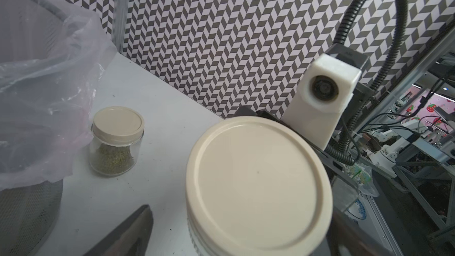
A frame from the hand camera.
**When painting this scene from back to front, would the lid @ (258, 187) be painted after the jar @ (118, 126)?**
yes

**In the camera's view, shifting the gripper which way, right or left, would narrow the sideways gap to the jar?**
left

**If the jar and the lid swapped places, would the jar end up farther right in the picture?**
yes

